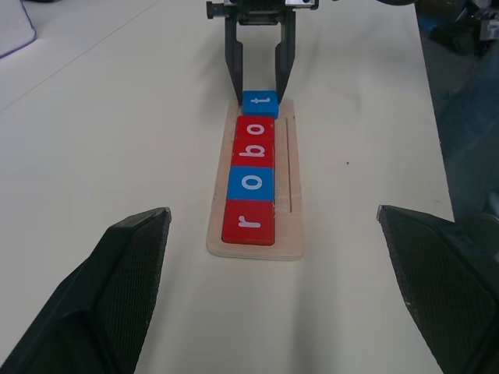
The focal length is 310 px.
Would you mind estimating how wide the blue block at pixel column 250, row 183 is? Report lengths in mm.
33 mm
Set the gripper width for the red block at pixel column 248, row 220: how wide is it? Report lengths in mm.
35 mm
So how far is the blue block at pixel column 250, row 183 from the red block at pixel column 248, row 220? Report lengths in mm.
33 mm
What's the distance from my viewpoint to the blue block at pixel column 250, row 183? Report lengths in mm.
233 mm
